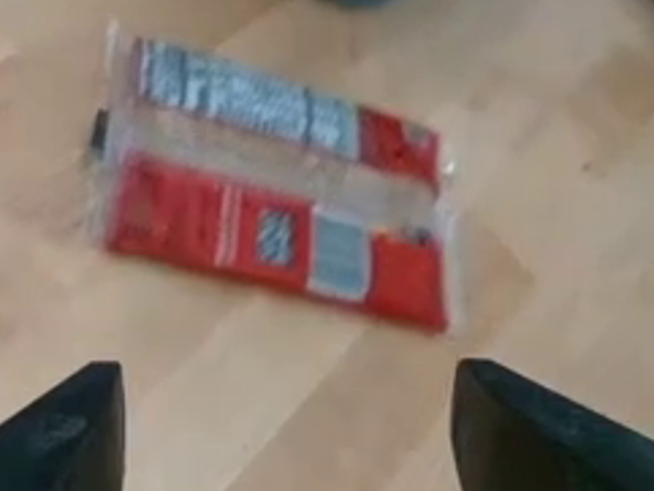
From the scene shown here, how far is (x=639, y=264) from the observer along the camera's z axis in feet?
1.64

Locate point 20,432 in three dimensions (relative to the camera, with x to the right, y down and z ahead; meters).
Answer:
(-0.029, 0.017, 0.079)

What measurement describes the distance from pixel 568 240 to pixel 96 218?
25.8cm

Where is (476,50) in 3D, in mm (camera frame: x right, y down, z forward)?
(82, -110, 509)

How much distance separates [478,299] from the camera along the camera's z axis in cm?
42.9

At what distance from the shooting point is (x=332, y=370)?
0.37 metres

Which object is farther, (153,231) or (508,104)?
(508,104)

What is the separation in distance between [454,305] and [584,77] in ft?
0.68

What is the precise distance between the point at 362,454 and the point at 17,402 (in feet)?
0.46

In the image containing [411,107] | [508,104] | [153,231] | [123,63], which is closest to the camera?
[153,231]

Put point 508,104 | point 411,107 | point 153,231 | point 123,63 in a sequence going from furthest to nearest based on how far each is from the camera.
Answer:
point 508,104 → point 411,107 → point 123,63 → point 153,231

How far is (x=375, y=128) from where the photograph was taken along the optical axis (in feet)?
1.39

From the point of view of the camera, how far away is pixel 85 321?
0.32 meters

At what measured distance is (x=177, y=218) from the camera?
0.35 metres

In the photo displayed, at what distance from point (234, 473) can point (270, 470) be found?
0.049 ft

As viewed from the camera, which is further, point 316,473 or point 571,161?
point 571,161

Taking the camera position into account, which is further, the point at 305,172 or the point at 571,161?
the point at 571,161

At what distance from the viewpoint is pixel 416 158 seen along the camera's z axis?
42.8 cm

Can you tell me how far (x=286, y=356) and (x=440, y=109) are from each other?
7.05 inches

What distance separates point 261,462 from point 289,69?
0.19 metres

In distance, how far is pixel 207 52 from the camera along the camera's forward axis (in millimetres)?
408

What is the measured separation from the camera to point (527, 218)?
0.47 metres

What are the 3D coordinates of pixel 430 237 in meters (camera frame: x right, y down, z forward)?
(0.045, -0.004, 0.410)
